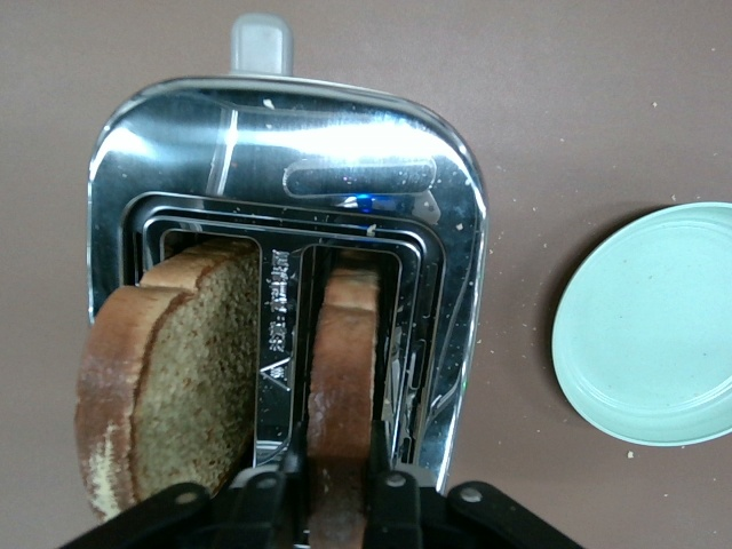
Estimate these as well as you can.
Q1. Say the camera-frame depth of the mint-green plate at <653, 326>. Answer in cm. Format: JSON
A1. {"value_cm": 35.3}

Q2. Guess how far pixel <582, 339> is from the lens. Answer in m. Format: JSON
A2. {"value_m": 0.355}

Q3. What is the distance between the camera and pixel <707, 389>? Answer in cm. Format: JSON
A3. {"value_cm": 36.5}

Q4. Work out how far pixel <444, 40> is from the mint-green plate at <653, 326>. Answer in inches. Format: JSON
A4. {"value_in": 10.8}

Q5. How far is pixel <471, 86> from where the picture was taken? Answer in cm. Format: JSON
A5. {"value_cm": 31.5}

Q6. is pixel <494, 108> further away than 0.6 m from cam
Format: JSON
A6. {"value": false}

